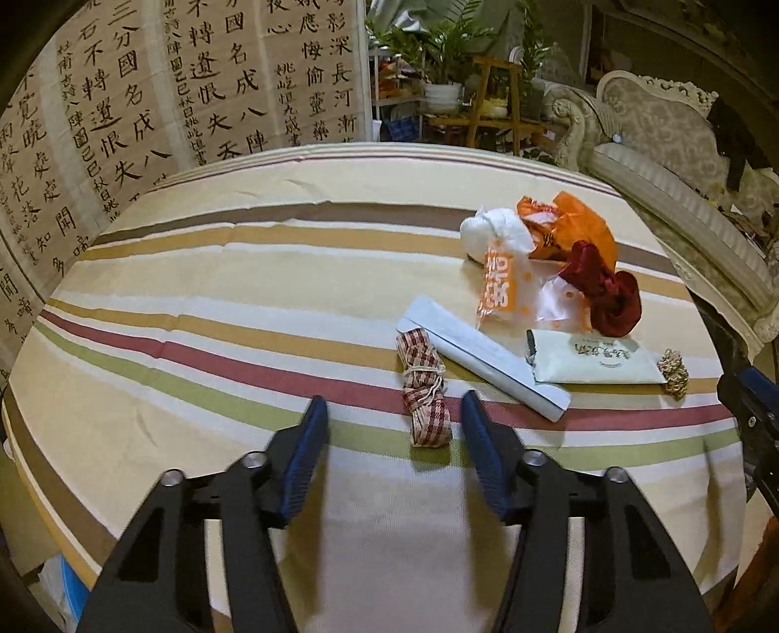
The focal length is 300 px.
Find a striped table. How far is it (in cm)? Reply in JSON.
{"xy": [244, 302], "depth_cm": 17.2}
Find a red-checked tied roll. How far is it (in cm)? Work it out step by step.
Pixel: (424, 387)
Endpoints: (402, 389), (445, 384)
Size in the image = sqrt((445 - 402)**2 + (389 - 384)**2) = 43 px
True size ~ 1.8 cm
Distance = focal length * true size / size in the image = 300 * 1.8 / 43 = 12.6 cm
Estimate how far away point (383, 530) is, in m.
0.097
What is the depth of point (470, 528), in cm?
9.6
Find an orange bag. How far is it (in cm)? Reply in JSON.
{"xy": [574, 229], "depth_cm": 15.4}
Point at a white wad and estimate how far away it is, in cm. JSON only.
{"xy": [494, 232], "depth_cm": 15.8}
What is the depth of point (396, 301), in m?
0.169
